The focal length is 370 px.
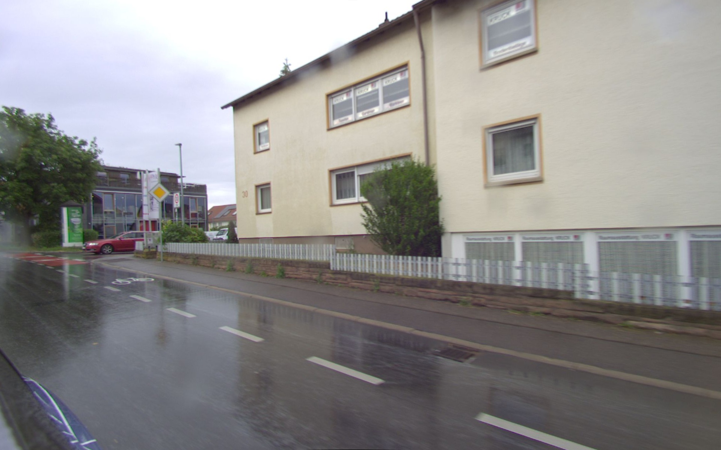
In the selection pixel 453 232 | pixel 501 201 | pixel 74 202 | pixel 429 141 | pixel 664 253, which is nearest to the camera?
pixel 664 253

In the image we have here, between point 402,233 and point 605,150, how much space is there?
4.85m

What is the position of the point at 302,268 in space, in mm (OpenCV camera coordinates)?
(-1305, 1096, 9353)

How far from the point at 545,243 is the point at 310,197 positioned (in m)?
9.03

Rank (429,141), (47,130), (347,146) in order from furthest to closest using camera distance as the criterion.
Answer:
(47,130) > (347,146) > (429,141)

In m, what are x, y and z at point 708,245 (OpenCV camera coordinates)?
(6.15, 0.38, 6.51)

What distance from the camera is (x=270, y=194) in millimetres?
16646

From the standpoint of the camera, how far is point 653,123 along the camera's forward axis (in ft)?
22.6

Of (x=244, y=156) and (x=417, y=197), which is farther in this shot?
(x=244, y=156)

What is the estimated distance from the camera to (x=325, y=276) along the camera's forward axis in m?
8.79

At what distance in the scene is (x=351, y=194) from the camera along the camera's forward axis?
46.5 ft

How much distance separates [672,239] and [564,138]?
8.73ft

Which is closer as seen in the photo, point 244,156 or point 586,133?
point 586,133

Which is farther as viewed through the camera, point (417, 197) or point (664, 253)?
point (417, 197)

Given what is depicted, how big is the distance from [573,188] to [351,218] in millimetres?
7294

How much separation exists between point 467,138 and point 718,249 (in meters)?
5.16

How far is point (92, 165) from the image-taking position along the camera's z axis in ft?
100

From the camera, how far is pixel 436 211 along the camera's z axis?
385 inches

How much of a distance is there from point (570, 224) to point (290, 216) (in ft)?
35.2

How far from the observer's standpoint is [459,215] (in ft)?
31.3

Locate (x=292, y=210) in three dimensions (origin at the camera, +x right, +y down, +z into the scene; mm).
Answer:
(-2593, -537, 15666)

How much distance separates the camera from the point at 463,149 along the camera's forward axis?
9.43m

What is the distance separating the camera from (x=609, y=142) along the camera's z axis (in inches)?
289
